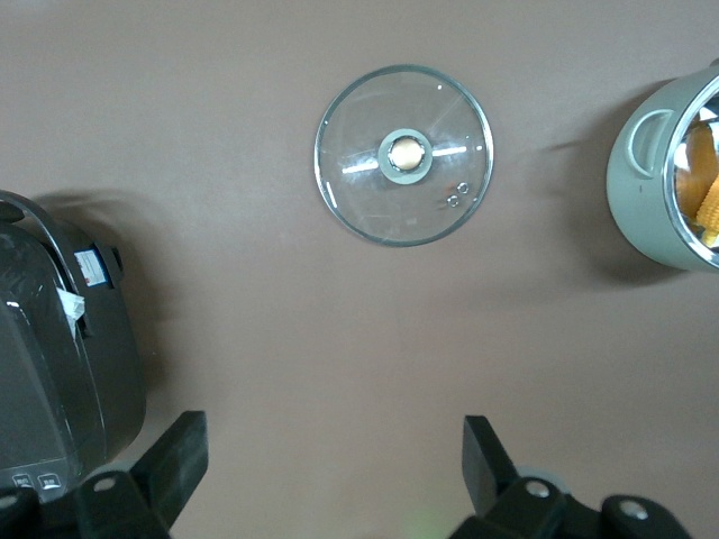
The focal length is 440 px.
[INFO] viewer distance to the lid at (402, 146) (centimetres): 54.9
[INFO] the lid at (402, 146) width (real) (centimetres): 24.1
